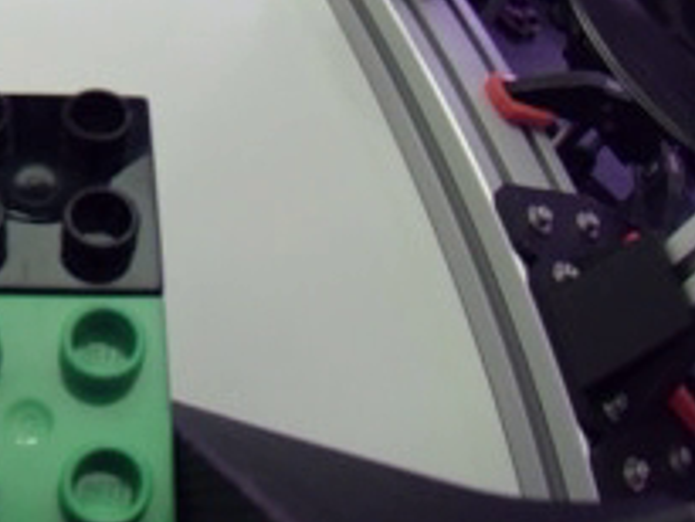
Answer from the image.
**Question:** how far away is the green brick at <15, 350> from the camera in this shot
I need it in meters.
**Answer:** 0.084

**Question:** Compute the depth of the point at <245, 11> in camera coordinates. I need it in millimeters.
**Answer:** 400

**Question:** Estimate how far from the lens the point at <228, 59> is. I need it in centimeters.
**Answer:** 36.7

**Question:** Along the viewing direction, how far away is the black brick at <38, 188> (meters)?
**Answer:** 0.101

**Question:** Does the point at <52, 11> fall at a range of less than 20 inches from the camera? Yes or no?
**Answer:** yes

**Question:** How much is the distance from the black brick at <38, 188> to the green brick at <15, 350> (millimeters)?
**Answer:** 27

